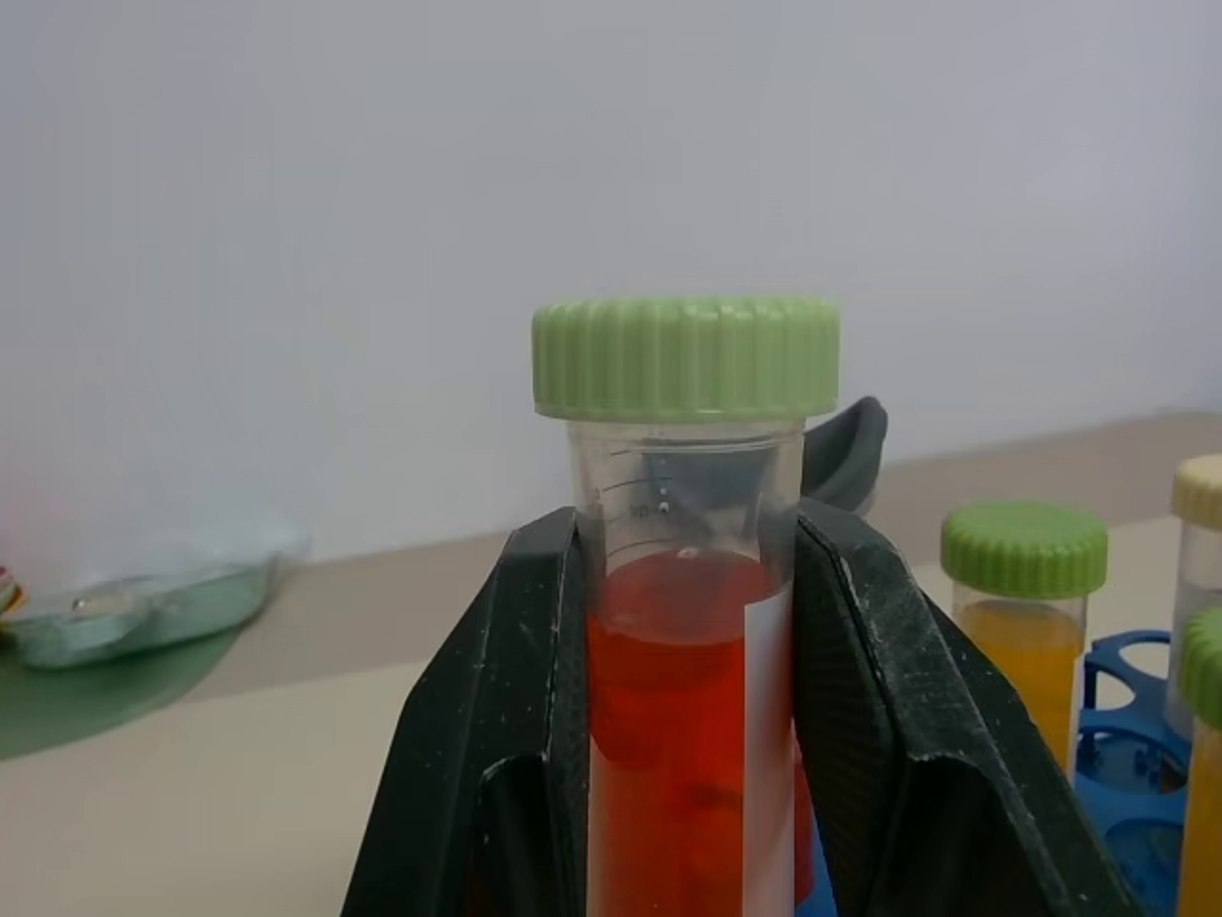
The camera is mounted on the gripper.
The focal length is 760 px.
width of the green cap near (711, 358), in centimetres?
~1.1 cm

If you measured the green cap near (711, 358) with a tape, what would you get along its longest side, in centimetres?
~3.0 cm

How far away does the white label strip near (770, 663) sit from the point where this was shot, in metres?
~0.081 m

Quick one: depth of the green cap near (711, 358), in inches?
~2.7 in

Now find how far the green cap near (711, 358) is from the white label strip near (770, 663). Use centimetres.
~3.4 cm

